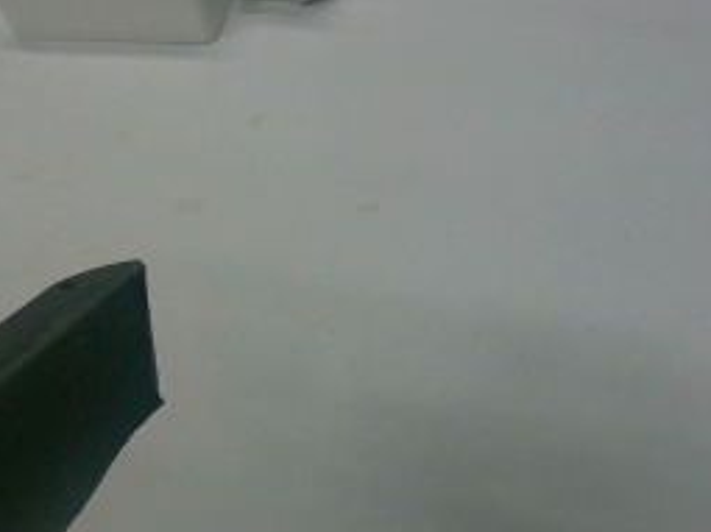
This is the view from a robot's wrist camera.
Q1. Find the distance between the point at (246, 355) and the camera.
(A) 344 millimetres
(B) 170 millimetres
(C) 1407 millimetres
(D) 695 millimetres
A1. B

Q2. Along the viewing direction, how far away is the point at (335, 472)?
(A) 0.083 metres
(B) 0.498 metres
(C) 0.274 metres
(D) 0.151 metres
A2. D

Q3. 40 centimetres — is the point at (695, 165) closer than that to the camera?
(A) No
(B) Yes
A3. B

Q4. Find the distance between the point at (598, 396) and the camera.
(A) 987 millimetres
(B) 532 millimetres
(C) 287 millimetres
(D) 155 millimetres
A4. D

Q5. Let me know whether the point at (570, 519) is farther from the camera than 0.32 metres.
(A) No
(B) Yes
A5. A

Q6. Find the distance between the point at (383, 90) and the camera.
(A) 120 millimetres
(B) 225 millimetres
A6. B

